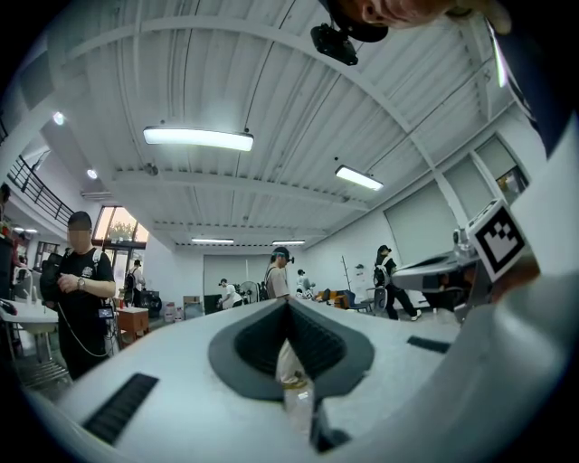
(1) Range to pixel x=220, y=295? Reply in plain English.
Solution: That's 3.65 m.
(2) Give an estimate of the distance between pixel x=220, y=295 and pixel x=242, y=216. Reply in plain English.
Solution: Close to 2.50 m.
(3) I want the one farther from the camera, pixel x=396, y=240 or pixel x=336, y=130. Reply in plain English.
Solution: Pixel x=396, y=240 is more distant.
(4) Depth to pixel x=231, y=245, please. Reply in plain English.
Solution: I'd estimate 4.66 m.
(5) For pixel x=327, y=154 and pixel x=242, y=216, which is farther from the camera? Reply in plain English.
Solution: Pixel x=242, y=216 is the more distant one.
(6) Need depth of pixel x=198, y=148 from the camera. Reply in plain English.
Solution: Its depth is about 1.47 m.
(7) Q: distance between pixel x=336, y=130 and pixel x=327, y=154? Reply in plain English.
Solution: Around 0.40 m.
(8) Can you estimate how far pixel x=231, y=245 is from pixel x=396, y=240? Reply in plain English.
Solution: Estimated: 5.16 m.
